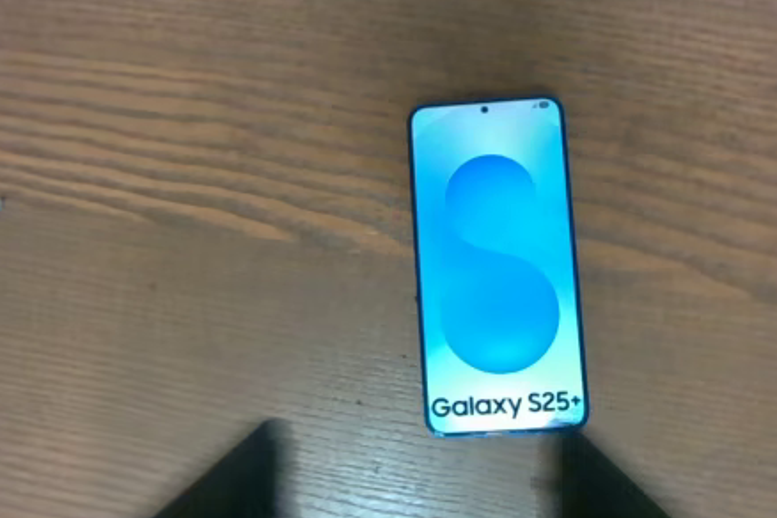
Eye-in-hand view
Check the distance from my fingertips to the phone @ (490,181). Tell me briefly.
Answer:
19.6 cm away.
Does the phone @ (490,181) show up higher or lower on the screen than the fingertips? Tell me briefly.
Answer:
The phone @ (490,181) is higher in the photo.
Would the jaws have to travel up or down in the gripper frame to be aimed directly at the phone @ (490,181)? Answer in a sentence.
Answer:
Move the gripper down.
